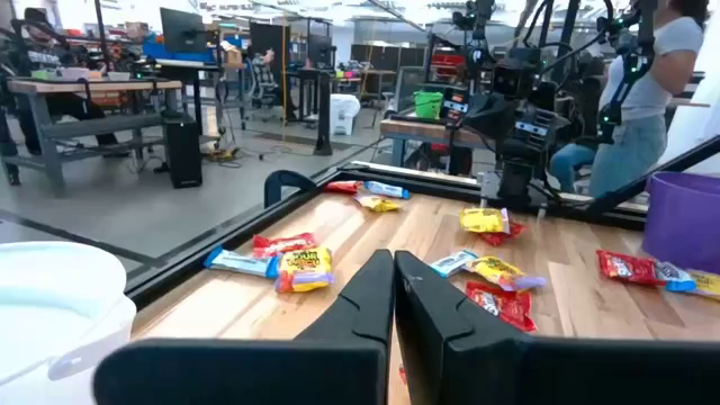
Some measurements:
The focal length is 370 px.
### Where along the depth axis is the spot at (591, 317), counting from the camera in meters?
About 0.40 meters.

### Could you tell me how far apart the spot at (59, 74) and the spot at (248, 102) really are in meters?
About 2.70 meters.

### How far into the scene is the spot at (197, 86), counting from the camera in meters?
About 4.17 meters.

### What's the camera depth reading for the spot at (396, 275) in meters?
About 0.09 meters.

